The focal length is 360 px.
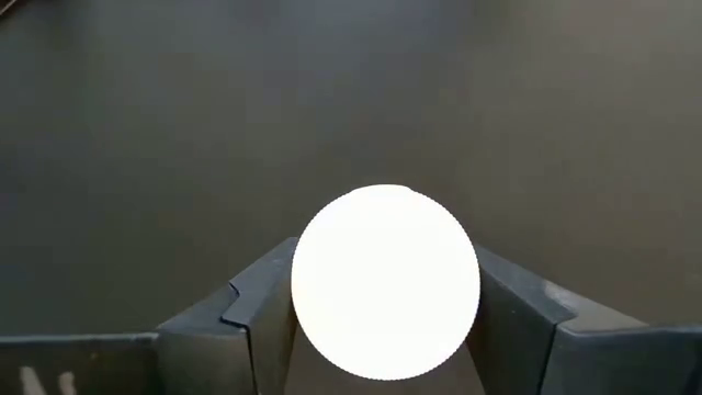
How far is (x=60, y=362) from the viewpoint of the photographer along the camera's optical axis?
35 millimetres

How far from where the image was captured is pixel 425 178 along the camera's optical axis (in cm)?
20.2

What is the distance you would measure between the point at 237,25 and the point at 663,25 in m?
0.260

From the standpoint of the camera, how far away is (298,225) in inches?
8.37

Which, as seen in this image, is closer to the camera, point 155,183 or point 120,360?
point 120,360

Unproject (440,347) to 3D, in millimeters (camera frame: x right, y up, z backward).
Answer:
(21, -35, -82)

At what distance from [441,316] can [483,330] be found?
0.034 feet

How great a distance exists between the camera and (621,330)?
0.047m

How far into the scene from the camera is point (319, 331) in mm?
85

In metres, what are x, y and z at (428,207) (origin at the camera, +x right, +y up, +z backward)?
(0.020, -0.003, -0.090)

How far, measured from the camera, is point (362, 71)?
22.5 cm

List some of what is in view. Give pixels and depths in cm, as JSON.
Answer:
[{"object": "white cap", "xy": [385, 282], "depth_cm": 8.7}]

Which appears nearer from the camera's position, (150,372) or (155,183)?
(150,372)

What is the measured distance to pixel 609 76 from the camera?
0.632 feet

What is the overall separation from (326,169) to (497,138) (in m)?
0.099

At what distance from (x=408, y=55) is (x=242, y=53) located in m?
0.115

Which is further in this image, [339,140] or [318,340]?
[339,140]

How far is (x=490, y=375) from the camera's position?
8.0cm
